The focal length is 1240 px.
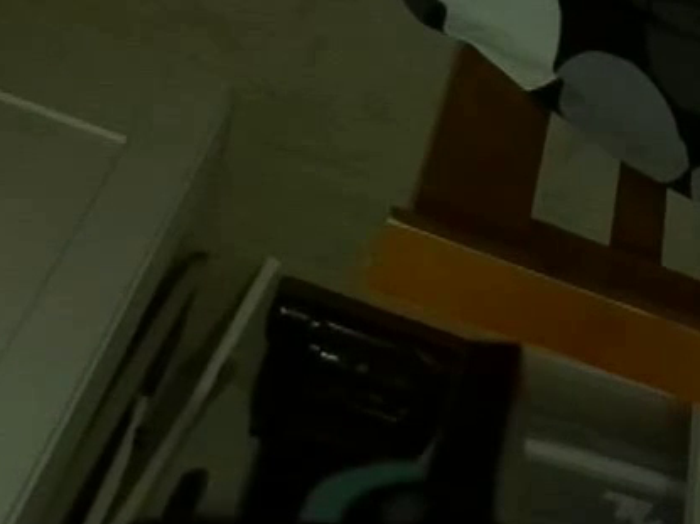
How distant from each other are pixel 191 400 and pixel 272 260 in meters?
0.283

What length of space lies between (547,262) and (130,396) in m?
1.333

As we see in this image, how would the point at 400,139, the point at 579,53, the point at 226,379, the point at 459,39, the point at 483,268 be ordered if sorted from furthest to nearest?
the point at 226,379 > the point at 400,139 > the point at 459,39 > the point at 579,53 > the point at 483,268

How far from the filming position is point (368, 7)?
1742 millimetres

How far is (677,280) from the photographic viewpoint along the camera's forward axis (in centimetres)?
79.1

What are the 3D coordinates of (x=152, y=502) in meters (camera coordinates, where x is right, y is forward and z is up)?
(-0.280, 1.938, -0.357)

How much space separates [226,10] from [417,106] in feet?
0.970

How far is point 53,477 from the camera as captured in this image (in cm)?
154.9

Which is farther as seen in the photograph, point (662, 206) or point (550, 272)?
point (662, 206)

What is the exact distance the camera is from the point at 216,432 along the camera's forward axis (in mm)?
2199

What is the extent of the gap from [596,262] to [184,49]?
1.207 meters

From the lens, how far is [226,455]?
2203 millimetres

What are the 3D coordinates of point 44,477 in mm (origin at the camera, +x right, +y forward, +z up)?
(-332, 1505, -244)

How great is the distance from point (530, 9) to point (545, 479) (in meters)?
1.304

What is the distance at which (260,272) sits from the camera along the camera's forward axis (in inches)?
84.73

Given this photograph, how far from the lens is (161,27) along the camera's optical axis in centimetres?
185.8

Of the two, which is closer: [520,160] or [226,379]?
[520,160]

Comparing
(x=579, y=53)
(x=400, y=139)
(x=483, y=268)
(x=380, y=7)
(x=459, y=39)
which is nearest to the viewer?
(x=483, y=268)

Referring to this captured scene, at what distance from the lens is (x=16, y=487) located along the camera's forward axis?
4.743 ft

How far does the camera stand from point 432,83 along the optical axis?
71.20 inches

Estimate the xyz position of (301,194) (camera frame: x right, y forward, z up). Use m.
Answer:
(-0.072, 2.038, 0.108)

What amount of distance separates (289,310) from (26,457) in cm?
74.9
